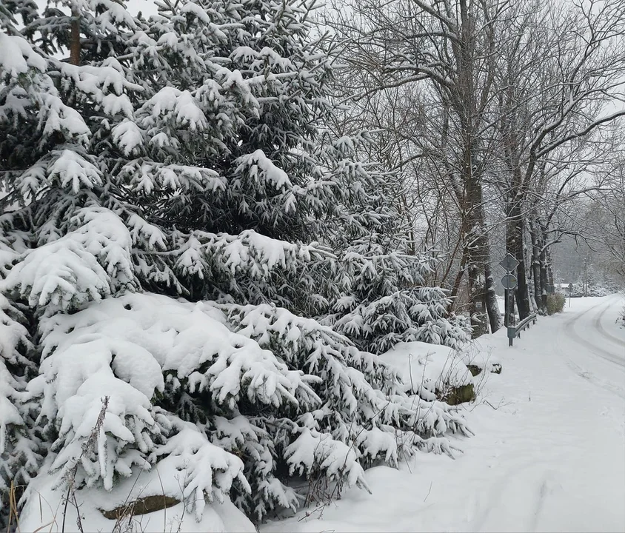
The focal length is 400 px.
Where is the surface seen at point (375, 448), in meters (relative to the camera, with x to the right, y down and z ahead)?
(0.68, 1.94, 4.33)

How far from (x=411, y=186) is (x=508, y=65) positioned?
5110 mm

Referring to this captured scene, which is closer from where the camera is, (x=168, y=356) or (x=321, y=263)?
(x=168, y=356)

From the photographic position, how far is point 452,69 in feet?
36.0

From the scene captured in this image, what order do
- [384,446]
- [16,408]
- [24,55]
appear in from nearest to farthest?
[16,408] < [24,55] < [384,446]

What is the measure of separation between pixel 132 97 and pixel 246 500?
14.5 ft

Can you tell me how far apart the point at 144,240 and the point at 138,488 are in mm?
2066

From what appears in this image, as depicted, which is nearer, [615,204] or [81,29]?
[81,29]

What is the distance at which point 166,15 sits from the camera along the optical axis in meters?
4.48

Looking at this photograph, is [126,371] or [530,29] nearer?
[126,371]

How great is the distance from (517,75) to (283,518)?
12.6 m

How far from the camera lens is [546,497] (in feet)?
12.2

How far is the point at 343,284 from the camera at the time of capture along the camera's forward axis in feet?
18.4

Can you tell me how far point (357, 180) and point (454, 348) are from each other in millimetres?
4314

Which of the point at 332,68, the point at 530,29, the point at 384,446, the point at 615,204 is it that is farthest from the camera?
the point at 615,204

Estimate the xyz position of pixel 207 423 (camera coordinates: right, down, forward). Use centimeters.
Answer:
(-88, 133, 341)

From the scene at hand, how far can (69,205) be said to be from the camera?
149 inches

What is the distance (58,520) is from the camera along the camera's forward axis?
2.40 m

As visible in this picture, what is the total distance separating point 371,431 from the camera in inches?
176

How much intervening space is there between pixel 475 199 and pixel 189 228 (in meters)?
8.79

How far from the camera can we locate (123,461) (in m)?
2.52

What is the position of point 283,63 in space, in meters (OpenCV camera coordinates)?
(-0.36, -2.52, 5.02)

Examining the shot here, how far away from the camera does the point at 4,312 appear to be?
3.00 metres
